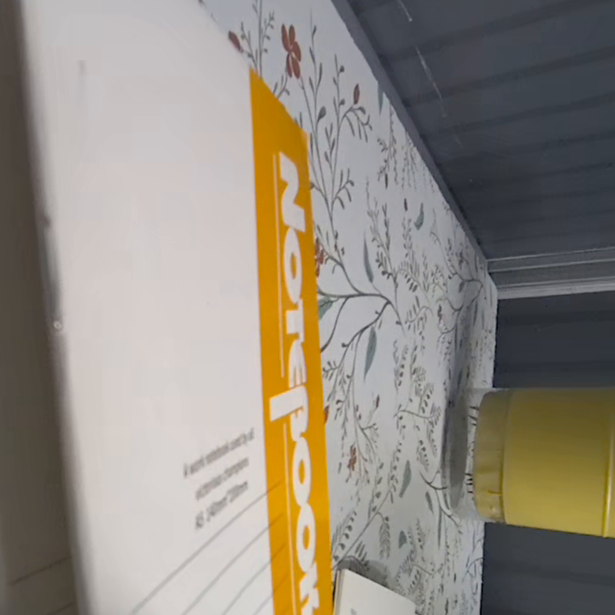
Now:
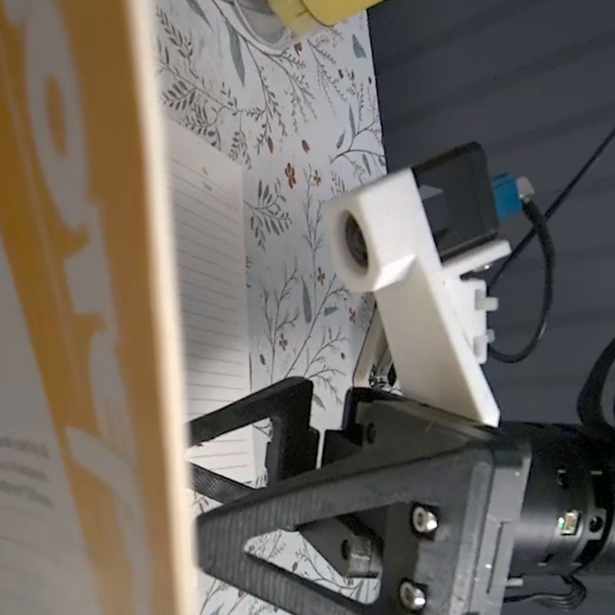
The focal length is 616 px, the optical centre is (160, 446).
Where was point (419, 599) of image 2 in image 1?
out of view
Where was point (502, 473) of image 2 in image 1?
out of view
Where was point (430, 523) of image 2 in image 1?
out of view
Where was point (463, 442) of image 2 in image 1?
out of view
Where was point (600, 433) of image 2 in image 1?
out of view
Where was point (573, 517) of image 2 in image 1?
out of view
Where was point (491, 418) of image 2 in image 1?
out of view
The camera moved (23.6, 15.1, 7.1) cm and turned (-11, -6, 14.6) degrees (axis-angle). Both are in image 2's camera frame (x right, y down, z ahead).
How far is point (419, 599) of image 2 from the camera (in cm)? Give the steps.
Same point in image 1: out of view, so can't triangulate
Estimated depth ≈ 16.7 cm
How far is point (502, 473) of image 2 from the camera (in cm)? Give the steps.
Same point in image 1: out of view, so can't triangulate
Estimated depth ≈ 16.1 cm
